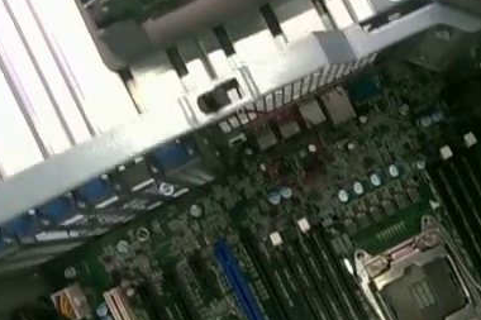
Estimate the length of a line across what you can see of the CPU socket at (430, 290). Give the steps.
Real size ≈ 7.6 cm
Edge pixels: (378, 318), (469, 270)
Apparent size = sqrt((469 - 378)^2 + (318 - 270)^2) = 103 px
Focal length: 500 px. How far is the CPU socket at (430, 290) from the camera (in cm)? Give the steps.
Depth = focal length * real size / apparent size = 500 * 7.6 / 103 = 36.9 cm
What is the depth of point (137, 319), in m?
0.357
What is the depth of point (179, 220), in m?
0.363
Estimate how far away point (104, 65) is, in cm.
38.4
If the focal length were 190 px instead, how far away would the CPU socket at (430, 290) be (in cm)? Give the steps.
Depth = focal length * real size / apparent size = 190 * 7.6 / 103 = 14.0 cm
